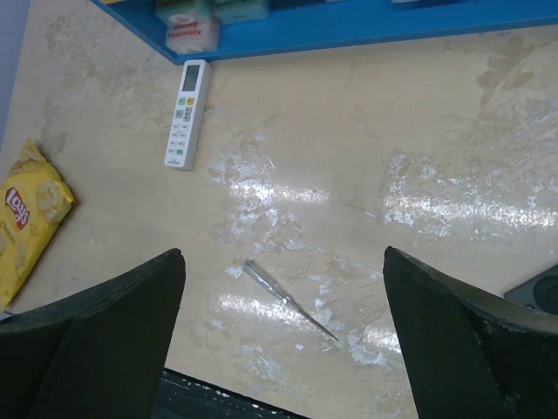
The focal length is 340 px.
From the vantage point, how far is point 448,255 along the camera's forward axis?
0.33m

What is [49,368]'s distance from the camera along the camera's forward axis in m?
0.06

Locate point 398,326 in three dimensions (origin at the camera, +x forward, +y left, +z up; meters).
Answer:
(0.128, -0.042, -0.042)

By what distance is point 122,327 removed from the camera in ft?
0.30

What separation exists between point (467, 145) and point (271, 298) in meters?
0.27

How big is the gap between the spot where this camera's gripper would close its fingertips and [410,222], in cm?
24.0

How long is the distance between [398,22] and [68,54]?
0.56m

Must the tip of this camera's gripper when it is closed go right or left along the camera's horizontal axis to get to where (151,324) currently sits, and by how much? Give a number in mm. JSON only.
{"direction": "left", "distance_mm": 43}

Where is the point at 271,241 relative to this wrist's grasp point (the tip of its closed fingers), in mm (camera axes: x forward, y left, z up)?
(259, 16, -14)

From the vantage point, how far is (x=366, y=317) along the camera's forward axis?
0.36 m

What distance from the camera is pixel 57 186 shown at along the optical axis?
53.3 cm

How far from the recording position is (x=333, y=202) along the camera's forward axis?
15.16 inches

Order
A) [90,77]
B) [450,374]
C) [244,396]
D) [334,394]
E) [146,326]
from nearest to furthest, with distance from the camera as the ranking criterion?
[450,374] < [146,326] < [334,394] < [244,396] < [90,77]

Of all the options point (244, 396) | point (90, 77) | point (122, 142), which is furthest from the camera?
point (90, 77)

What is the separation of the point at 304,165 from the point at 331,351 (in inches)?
8.23

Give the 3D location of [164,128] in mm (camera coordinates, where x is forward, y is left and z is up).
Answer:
(493, 176, 124)

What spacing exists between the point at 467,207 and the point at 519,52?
0.522ft

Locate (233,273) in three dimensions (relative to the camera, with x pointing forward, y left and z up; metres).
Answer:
(0.423, 0.065, -0.072)

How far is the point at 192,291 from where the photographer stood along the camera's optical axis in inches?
17.42

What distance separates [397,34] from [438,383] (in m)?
0.37

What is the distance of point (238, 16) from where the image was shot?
1.417ft

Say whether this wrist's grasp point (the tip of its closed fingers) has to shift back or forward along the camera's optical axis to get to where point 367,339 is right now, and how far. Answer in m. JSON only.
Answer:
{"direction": "forward", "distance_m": 0.205}

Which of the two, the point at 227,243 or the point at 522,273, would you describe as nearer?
the point at 522,273

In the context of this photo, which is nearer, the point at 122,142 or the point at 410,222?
the point at 410,222

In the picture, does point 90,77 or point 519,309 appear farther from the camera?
point 90,77

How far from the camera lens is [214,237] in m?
0.44

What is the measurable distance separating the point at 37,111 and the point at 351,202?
60.1cm
